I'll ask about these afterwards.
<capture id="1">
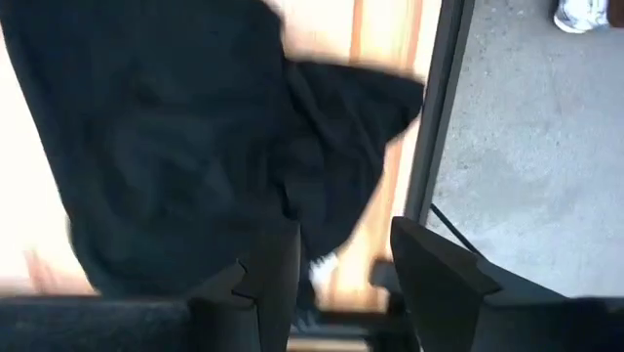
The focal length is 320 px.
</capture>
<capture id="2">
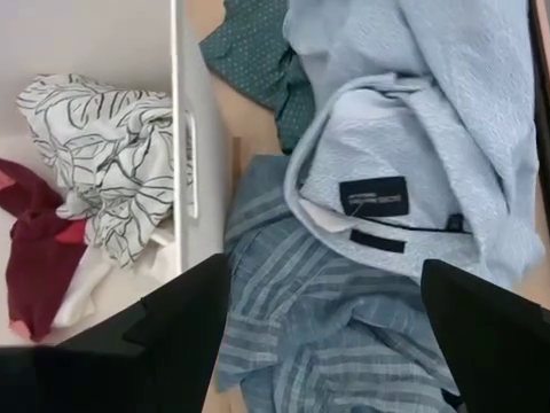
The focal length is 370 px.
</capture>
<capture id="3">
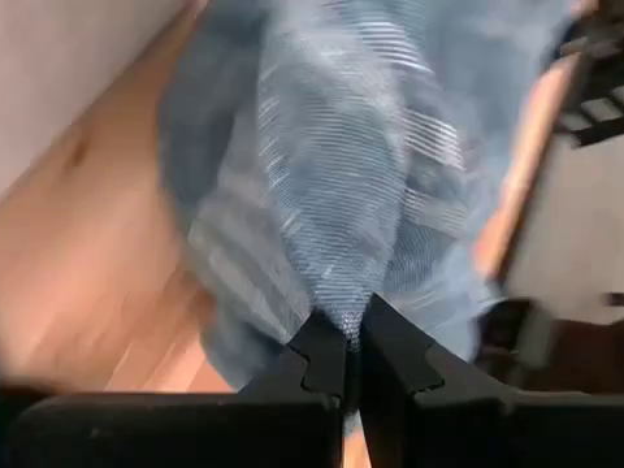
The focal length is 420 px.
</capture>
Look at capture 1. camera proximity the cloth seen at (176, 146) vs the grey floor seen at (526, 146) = cloth
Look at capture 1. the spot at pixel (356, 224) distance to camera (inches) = 10
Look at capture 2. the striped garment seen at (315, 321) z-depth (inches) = 13
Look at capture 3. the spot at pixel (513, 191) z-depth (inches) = 15
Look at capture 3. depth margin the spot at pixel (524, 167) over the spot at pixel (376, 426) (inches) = 12
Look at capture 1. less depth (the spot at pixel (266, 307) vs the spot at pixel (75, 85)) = spot at pixel (266, 307)
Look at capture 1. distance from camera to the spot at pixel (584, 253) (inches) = 45
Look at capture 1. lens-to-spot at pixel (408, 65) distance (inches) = 8
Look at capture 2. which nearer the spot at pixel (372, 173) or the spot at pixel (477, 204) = spot at pixel (477, 204)
